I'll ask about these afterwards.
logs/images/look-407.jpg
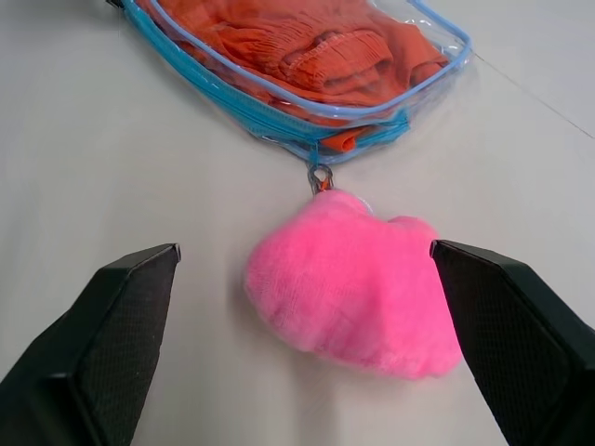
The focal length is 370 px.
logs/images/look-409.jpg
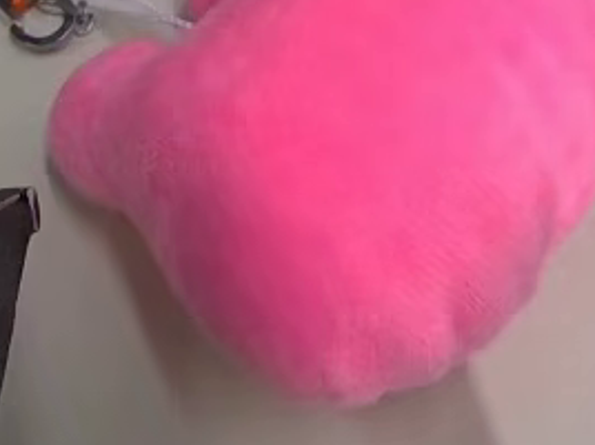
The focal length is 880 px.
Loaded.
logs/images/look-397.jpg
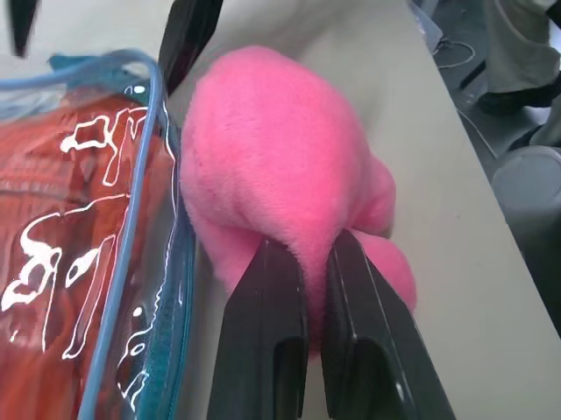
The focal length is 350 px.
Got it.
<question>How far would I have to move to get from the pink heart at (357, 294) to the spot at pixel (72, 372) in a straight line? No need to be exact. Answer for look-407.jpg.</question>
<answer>About 0.10m.</answer>
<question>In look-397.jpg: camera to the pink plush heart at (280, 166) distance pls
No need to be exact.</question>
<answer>About 0.08m.</answer>
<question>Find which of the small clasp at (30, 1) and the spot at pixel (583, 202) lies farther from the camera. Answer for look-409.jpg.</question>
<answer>The small clasp at (30, 1), I'd say.</answer>
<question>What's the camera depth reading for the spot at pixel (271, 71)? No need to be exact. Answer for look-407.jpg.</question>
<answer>I'd say 0.23m.</answer>
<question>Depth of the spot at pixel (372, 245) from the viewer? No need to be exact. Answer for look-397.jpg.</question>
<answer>0.09m, roughly.</answer>
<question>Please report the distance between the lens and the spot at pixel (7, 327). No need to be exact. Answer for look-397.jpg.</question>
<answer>Looks like 0.11m.</answer>
